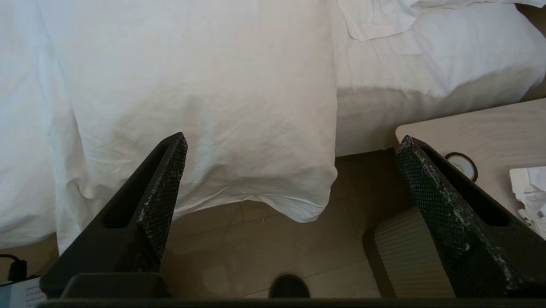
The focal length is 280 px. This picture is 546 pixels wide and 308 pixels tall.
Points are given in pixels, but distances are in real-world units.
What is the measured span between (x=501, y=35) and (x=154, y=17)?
0.56 metres

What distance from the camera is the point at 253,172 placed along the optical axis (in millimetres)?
342

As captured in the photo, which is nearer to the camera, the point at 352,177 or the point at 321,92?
the point at 321,92

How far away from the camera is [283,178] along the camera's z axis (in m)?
0.36

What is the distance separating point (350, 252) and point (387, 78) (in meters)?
0.56

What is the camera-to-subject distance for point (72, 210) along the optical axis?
1.019ft

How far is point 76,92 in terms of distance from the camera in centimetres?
27.0

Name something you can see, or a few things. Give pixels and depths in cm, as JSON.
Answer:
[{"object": "light wooden nightstand", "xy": [474, 127], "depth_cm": 46.9}]

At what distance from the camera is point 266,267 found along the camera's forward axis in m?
0.78

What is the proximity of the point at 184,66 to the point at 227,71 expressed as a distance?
4.5 centimetres

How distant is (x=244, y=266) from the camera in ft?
2.55

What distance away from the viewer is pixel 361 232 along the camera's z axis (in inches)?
33.16

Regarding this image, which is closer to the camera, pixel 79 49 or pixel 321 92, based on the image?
pixel 79 49

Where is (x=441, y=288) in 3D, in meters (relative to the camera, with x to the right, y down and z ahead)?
(0.347, 0.276, 0.563)

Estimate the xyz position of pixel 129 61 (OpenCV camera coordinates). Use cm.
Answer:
(-14.4, -9.4, 27.3)

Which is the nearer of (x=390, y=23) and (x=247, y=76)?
(x=247, y=76)

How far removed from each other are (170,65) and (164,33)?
3.2 cm

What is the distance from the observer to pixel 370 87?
0.44 metres
